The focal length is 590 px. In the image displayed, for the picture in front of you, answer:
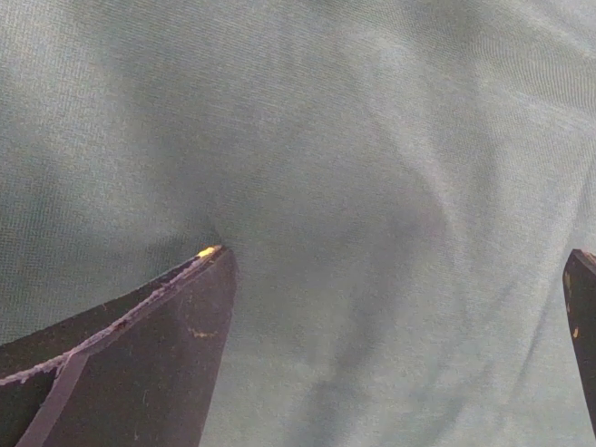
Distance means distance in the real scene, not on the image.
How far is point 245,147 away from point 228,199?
0.014 metres

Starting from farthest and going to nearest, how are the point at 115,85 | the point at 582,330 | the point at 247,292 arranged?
the point at 247,292, the point at 115,85, the point at 582,330

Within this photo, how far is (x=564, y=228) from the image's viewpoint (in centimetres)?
19.8

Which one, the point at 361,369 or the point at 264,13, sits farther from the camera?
the point at 361,369

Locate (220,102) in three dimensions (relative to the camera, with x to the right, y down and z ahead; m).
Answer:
(-0.019, -0.031, 0.155)

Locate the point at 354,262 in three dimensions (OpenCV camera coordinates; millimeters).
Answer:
(17, 11, 175)

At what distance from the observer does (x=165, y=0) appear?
0.480ft

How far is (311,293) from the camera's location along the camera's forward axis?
17.3cm

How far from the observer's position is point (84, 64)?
14.4cm

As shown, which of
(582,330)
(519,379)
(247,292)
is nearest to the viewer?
(582,330)

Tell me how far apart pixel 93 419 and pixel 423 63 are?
12.7 centimetres

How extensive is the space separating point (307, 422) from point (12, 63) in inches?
4.80

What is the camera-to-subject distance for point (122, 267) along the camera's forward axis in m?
0.156

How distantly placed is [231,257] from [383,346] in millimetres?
61

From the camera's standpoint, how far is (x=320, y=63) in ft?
0.526

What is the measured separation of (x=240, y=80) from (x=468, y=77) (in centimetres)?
7.0

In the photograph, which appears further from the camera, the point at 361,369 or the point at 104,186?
the point at 361,369

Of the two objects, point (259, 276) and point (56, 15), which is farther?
point (259, 276)

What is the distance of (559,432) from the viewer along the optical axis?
21.6cm

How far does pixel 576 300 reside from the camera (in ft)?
0.431

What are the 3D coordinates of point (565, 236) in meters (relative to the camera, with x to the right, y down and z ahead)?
(0.096, 0.005, 0.199)

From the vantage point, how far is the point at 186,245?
160 millimetres

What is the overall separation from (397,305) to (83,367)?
4.46 inches
